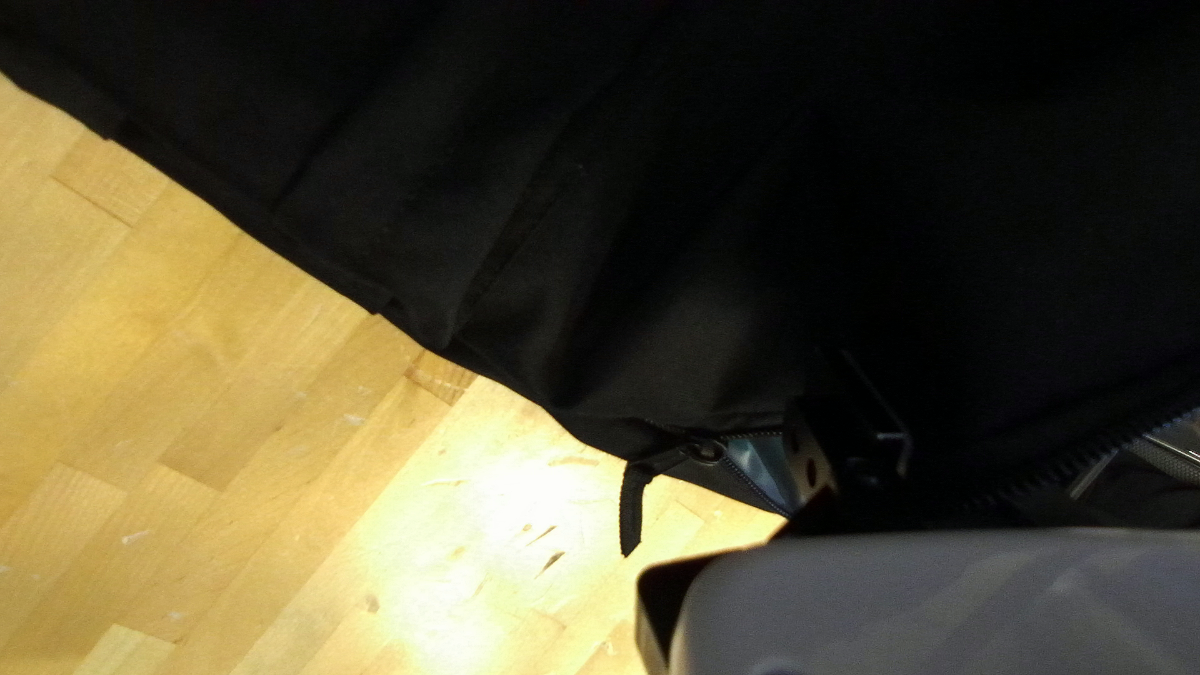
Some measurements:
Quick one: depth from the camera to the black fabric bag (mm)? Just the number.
186
